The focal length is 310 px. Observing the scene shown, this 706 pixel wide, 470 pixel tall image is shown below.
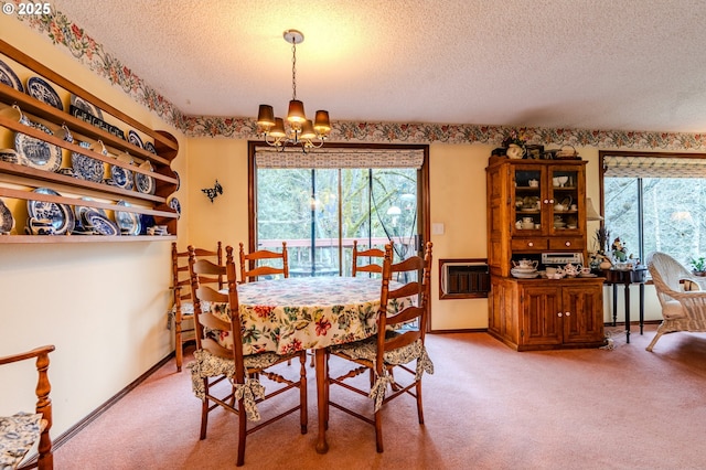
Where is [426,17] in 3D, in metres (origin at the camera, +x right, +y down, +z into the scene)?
(0.42, -1.24, 1.77)

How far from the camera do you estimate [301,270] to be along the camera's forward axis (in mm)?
3748

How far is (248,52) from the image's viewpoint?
2.11m

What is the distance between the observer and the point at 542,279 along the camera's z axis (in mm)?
3104

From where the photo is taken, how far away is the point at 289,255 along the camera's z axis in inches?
148

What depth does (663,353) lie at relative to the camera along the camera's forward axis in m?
2.98

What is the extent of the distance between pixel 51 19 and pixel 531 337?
168 inches

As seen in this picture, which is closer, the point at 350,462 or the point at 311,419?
the point at 350,462

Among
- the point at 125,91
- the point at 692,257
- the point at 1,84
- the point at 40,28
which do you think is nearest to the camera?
the point at 1,84

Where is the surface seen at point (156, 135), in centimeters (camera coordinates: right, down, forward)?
(-154, -78, 245)

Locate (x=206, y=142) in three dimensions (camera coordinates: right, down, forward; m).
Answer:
(-1.59, -1.00, 3.40)

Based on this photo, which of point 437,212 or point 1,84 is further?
point 437,212

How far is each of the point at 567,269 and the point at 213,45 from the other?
3.65 meters

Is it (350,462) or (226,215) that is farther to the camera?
(226,215)

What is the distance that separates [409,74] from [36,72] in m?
2.22

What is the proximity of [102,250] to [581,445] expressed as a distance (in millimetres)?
3086

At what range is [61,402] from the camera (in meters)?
1.73

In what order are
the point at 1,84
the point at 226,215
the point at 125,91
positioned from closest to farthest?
the point at 1,84, the point at 125,91, the point at 226,215

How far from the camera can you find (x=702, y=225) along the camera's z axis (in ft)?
13.6

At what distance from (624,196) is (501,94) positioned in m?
2.62

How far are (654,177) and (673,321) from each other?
6.72 feet

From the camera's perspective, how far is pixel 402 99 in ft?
9.64

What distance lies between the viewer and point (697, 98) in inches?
115
